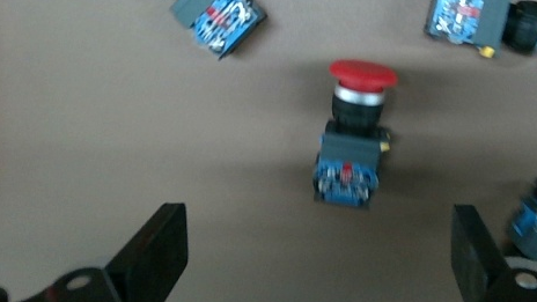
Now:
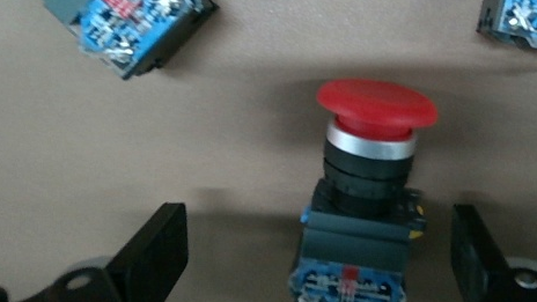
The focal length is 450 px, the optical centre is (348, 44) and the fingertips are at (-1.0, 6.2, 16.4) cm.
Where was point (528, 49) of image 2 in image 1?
[450, 43]
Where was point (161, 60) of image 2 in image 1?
[235, 49]
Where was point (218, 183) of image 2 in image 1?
[267, 124]
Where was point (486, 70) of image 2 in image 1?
[429, 54]
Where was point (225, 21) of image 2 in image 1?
[271, 24]
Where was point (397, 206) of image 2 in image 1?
[374, 131]
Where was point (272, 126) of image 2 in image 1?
[300, 89]
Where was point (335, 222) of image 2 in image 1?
[339, 138]
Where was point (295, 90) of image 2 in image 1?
[314, 67]
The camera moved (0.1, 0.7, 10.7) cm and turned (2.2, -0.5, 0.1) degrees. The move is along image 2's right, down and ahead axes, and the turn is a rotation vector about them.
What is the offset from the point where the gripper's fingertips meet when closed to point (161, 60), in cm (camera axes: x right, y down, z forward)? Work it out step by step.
In image 1: (235, 49)
Lens distortion: small
Corrected for the turn = (235, 49) rotated by (-2.2, 0.5, -0.1) degrees = (239, 66)
Shift in x = 239 - 161 = 78 px
Pixels from centre = 239 - 348 = -109 px
Depth = (focal length * move right - pixels from centre * move ahead) / shift = (450 * 0.1 - (-109) * 10.7) / 78 = (45 - (-1166.3)) / 78 = 1211.3 / 78 = 15.5 cm
Right of the camera = (x - centre x) * depth / focal length = (161 - 348) * 15.5 / 450 = -6.4 cm
Down from the camera = (y - centre y) * depth / focal length = (60 - 44) * 15.5 / 450 = 0.6 cm
From the fingertips = (right, down, depth) - fingertips = (-6.4, 0.6, 15.5) - (-1.0, 6.2, 16.4) = (-5.4, -5.6, -0.9) cm
Between the fingers? no
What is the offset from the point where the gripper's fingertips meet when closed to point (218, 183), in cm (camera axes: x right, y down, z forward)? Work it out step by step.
In image 1: (267, 124)
Lens distortion: small
Corrected for the turn = (267, 124) rotated by (-2.2, 0.5, -0.1) degrees = (271, 142)
Shift in x = 271 - 218 = 53 px
Pixels from centre = 271 - 348 = -77 px
Depth = (focal length * move right - pixels from centre * move ahead) / shift = (450 * 0.1 - (-77) * 10.7) / 53 = (45 - (-823.9)) / 53 = 868.9 / 53 = 16.4 cm
Right of the camera = (x - centre x) * depth / focal length = (218 - 348) * 16.4 / 450 = -4.7 cm
Down from the camera = (y - centre y) * depth / focal length = (183 - 44) * 16.4 / 450 = 5.1 cm
From the fingertips = (right, down, depth) - fingertips = (-4.7, 5.1, 16.4) - (-1.0, 6.2, 16.4) = (-3.7, -1.1, 0.0) cm
Between the fingers? maybe
